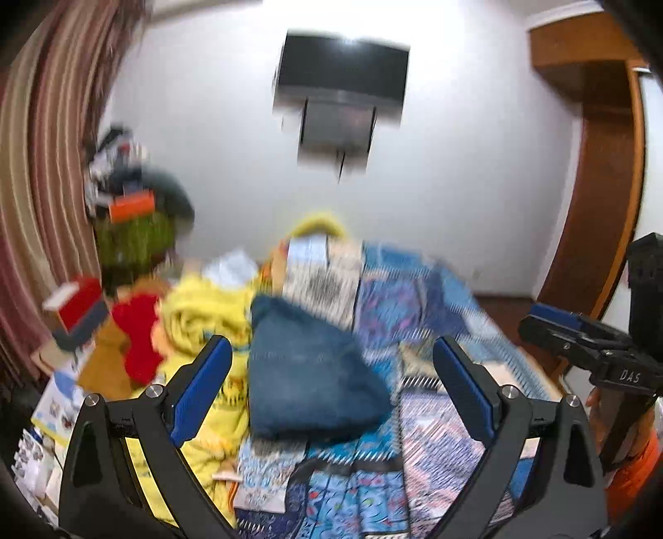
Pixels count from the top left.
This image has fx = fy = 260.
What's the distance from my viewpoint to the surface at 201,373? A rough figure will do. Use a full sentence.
The depth of the surface at 201,373 is 9 centimeters.
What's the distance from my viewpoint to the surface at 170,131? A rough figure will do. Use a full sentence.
The depth of the surface at 170,131 is 126 centimeters.
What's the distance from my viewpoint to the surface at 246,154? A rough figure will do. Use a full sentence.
The depth of the surface at 246,154 is 139 centimeters.
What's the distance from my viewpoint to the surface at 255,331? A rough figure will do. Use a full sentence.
The depth of the surface at 255,331 is 47 centimeters.
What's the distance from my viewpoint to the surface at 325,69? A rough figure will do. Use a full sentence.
The depth of the surface at 325,69 is 112 centimeters.
